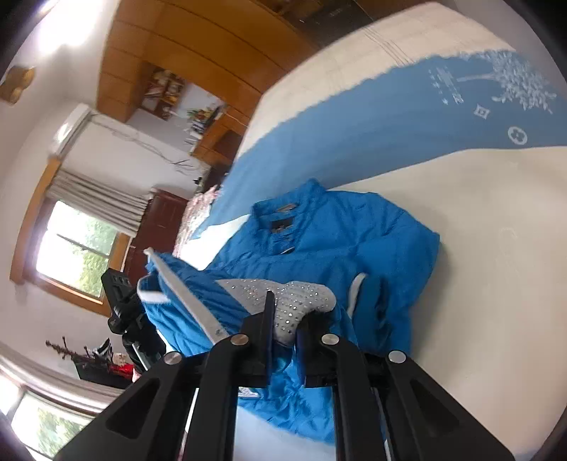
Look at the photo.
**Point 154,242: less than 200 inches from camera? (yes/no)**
Yes

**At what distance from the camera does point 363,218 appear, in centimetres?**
25.0 centimetres

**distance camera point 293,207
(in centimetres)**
37.6 centimetres

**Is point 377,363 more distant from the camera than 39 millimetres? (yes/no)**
Yes

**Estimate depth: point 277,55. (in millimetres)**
1374 millimetres

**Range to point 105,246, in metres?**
1.975 metres

